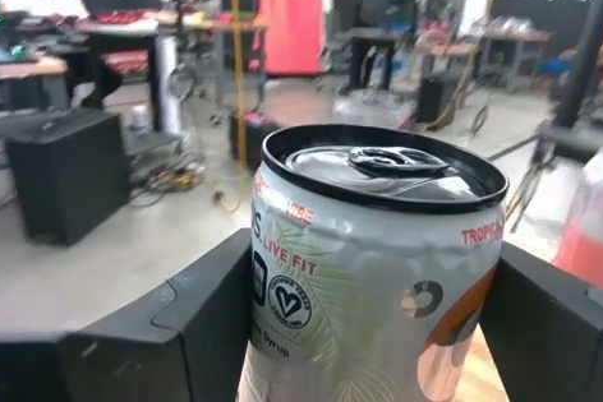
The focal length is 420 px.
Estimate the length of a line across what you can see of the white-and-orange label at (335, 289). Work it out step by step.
Real span ≈ 4.7 cm
Opposite edges: (254, 285), (485, 297)
Apparent span = √((485 − 254)² + (297 − 285)²) = 231 px
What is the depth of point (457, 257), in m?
0.075
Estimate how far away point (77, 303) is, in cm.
173.5
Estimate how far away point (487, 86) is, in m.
6.255
